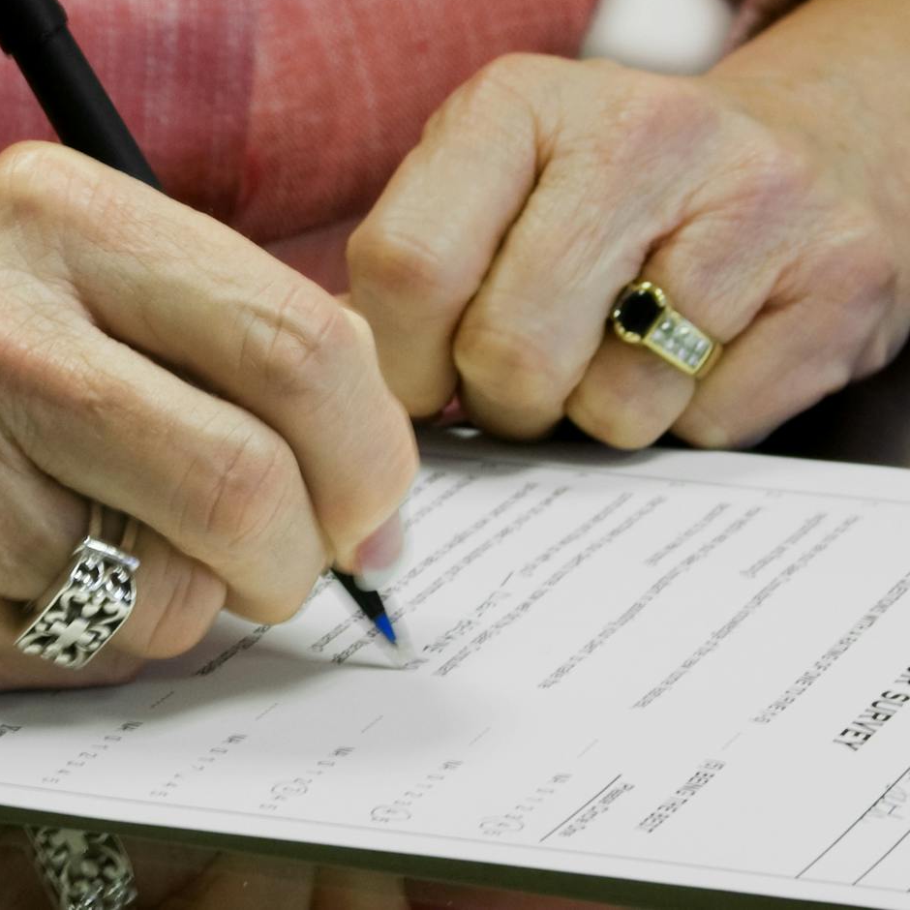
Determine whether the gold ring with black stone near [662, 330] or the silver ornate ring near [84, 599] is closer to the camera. The silver ornate ring.
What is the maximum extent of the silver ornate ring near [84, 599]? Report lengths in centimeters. 2.0 cm.
